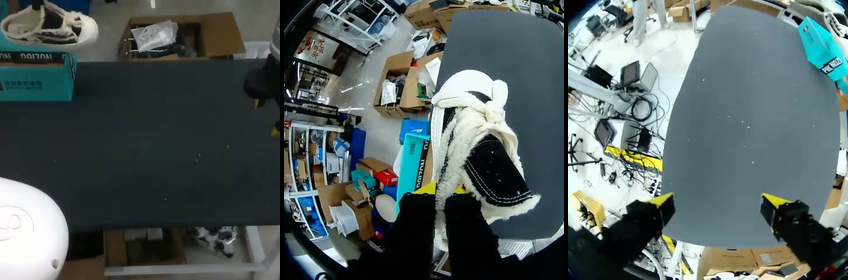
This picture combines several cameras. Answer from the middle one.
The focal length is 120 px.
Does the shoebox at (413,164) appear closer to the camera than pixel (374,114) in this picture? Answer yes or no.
yes

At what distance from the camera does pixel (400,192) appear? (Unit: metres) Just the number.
0.378

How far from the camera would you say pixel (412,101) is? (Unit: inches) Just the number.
41.2

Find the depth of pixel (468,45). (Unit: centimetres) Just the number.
40.5

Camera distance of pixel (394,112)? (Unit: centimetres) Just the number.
126.3

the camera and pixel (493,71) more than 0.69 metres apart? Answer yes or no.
no

